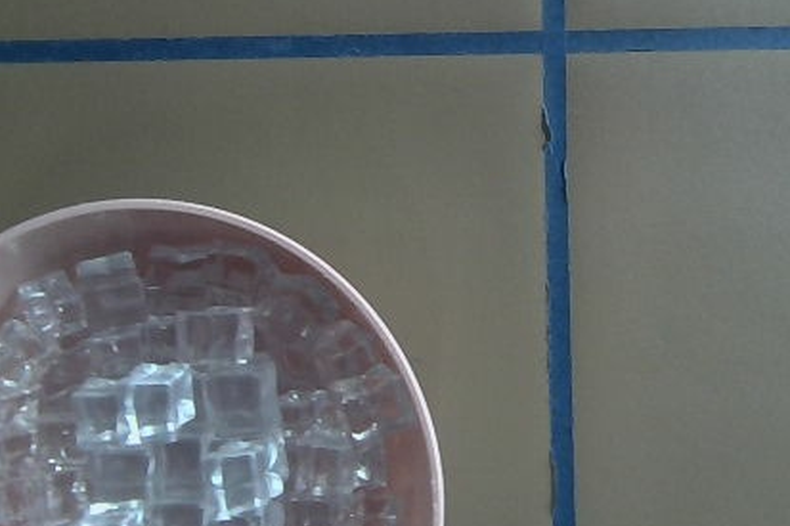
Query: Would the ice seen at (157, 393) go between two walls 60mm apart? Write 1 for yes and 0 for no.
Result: 1
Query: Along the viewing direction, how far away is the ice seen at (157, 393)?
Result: About 326mm
